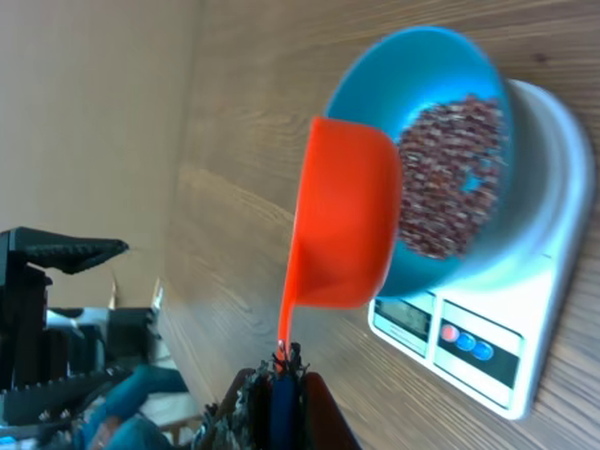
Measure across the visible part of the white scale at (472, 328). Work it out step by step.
Actual span ≈ 19.1 cm
Edges: (438, 375), (586, 139)
Span in pixels = √((586 - 438)² + (375 - 139)²) = 279 px
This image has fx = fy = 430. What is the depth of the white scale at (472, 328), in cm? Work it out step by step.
Distance from the camera = focal length × actual span / span in pixels = 430 × 19.1 / 279 = 29.4 cm
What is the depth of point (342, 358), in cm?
45.2
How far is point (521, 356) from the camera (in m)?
0.271
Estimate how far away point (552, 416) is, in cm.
27.2
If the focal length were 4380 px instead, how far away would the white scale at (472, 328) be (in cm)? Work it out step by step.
Distance from the camera = focal length × actual span / span in pixels = 4380 × 19.1 / 279 = 299.8 cm
